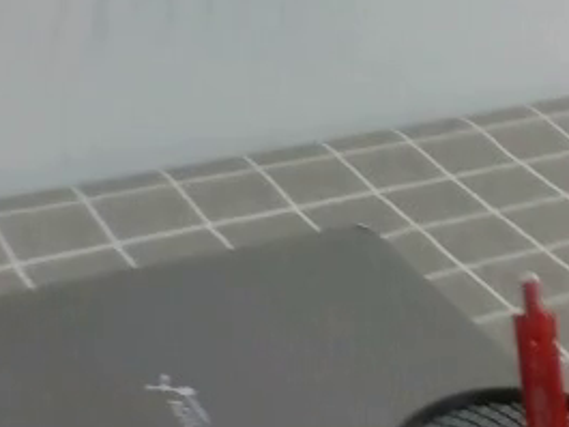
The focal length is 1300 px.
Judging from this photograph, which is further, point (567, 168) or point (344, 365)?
point (567, 168)

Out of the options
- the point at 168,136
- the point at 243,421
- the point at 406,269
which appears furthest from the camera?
the point at 168,136

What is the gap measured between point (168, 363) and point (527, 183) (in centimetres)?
25.4

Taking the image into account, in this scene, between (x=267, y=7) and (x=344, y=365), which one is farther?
(x=267, y=7)

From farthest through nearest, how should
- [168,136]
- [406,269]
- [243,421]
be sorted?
[168,136]
[406,269]
[243,421]

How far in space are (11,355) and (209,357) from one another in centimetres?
8.0

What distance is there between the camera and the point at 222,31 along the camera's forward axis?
656 mm

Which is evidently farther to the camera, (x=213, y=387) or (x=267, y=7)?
(x=267, y=7)

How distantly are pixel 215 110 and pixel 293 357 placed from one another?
18.3cm

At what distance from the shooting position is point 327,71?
70.0 centimetres

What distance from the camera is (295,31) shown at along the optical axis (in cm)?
67.7

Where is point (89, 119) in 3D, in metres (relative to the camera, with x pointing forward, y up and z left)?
(0.645, 0.047, 0.097)

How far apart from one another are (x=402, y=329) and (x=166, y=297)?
105mm

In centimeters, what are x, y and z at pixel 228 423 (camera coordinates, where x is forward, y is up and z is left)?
(50.0, -8.1, 2.2)

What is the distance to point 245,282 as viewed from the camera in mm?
589

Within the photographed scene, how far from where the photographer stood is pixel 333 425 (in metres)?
0.503

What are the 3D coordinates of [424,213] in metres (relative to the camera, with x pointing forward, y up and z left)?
(0.659, 0.000, -0.071)

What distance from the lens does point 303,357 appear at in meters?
0.541

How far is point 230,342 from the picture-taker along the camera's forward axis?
0.547 meters

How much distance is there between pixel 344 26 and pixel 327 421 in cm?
25.9

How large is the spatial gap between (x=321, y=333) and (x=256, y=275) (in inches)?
2.03

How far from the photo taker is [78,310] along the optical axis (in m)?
0.559

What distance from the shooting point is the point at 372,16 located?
0.695m
